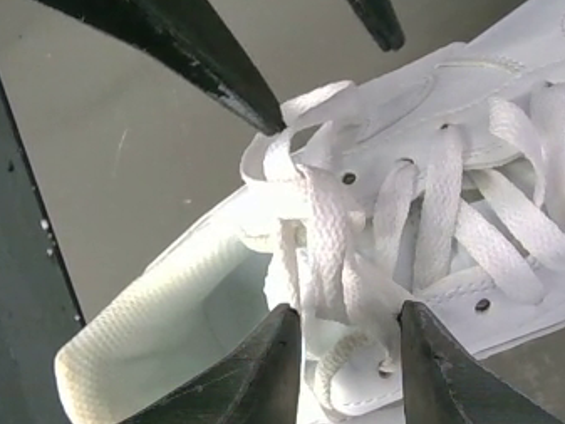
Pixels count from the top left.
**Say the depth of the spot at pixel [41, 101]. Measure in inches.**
I'd estimate 15.0in.

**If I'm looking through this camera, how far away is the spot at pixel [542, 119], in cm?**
The spot at pixel [542, 119] sits about 14.3cm away.

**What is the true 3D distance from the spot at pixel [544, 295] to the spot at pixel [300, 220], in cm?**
Best guess: 5.8cm.

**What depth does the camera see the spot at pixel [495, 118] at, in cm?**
I'd say 13.9cm.

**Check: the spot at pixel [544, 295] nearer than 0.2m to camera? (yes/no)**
yes

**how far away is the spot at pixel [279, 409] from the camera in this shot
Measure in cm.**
10.7cm or so.

